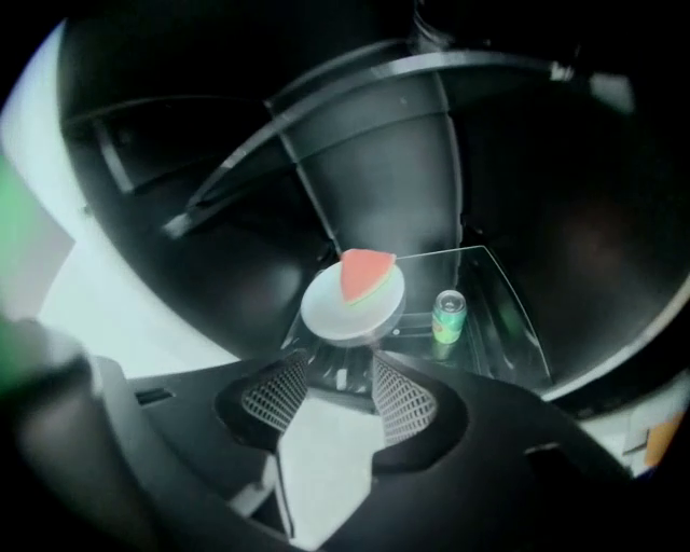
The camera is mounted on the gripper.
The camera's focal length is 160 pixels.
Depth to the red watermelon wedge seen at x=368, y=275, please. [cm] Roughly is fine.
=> Roughly 19 centimeters
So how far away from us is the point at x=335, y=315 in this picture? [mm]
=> Roughly 206 millimeters
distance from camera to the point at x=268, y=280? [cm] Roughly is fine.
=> Roughly 20 centimeters
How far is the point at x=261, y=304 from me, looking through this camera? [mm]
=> Roughly 184 millimeters
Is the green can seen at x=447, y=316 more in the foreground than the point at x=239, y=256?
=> No
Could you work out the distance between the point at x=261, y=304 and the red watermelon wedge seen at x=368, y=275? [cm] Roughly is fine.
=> Roughly 13 centimeters
